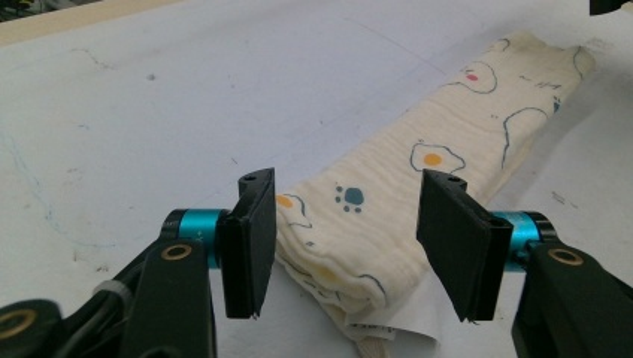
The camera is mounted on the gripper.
Question: How much distance separates the camera from the white label at pixel (414, 316) (metres)? Round it. Answer in a sentence.
Answer: The white label at pixel (414, 316) sits about 0.13 m away.

Question: Compute the depth of the point at (496, 48) in camera coordinates. Answer in metres. Round it. Tell me briefly.
Answer: Somewhere near 0.28 m.

Question: Taking depth into account, what's the distance between the point at (484, 214) and the white label at pixel (414, 316) (metres)? Round it. Tell me briefly.
Answer: Best guess: 0.07 m.

Question: Identify whichever of the point at (9, 190) and the point at (484, 214) lies farther from the camera. Answer in a sentence.
Answer: The point at (9, 190) is the farther one.

Question: Is the point at (568, 54) nearer to the camera than the point at (517, 127), or the other way round? Answer in a sentence.
Answer: The closer one is the point at (517, 127).

Question: Between the point at (568, 54) and the point at (496, 48), how far is it (metres)? Round it. Tell me briefly.
Answer: About 0.05 m apart.

Question: How far back from the lens is the point at (451, 100) (metres)? Round it. Tell me briefly.
Answer: Looks like 0.22 m.

Question: Range to the point at (172, 127) (metres)? Round it. Tell me briefly.
Answer: Somewhere near 0.21 m.

